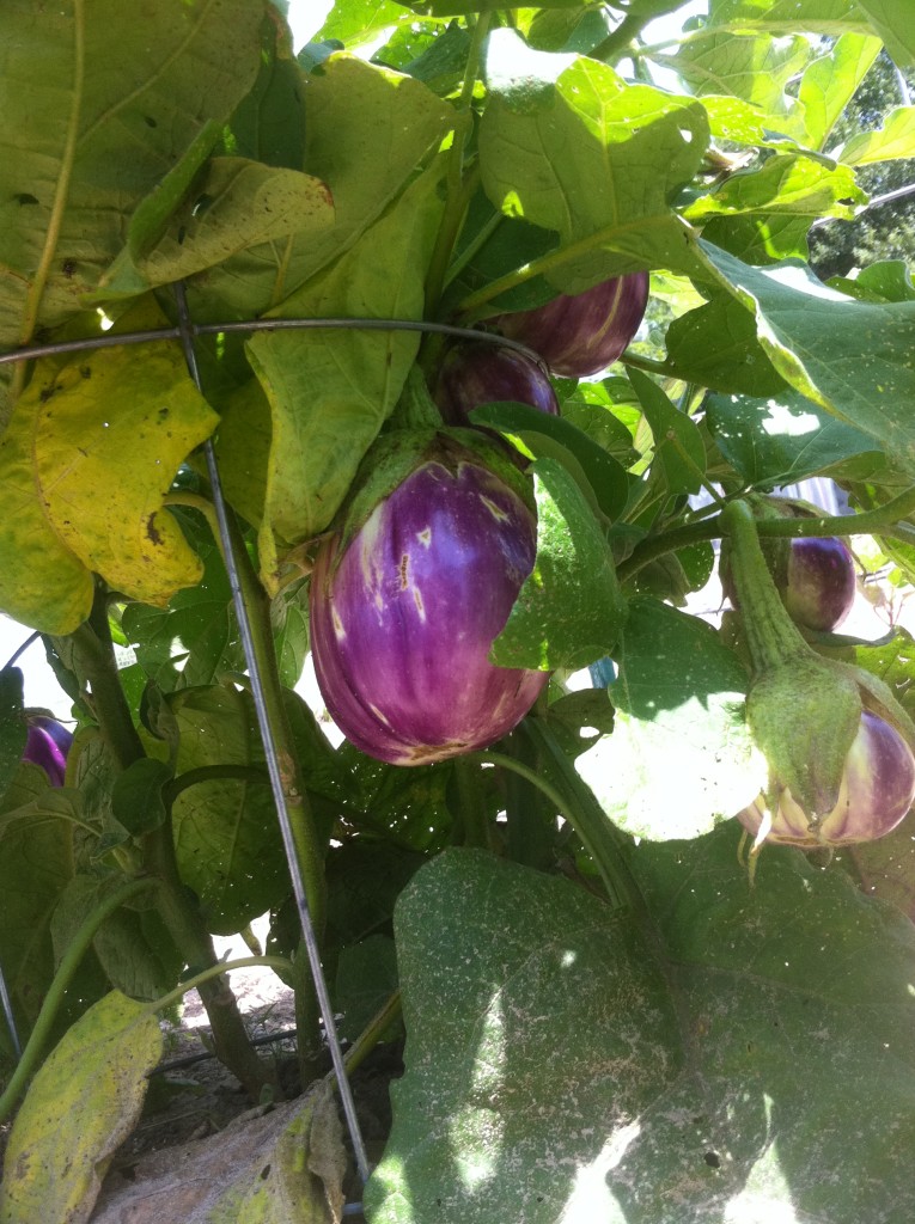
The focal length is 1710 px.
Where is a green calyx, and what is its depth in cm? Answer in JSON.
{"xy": [791, 683], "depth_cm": 62.7}
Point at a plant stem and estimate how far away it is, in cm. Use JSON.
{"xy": [163, 851], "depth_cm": 80.5}
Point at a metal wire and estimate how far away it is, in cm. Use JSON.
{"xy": [272, 759], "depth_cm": 65.9}
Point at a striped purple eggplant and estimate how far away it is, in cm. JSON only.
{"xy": [425, 601], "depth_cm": 62.4}
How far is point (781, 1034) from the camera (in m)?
0.687
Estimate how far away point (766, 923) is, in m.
0.722
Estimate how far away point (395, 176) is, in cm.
64.1
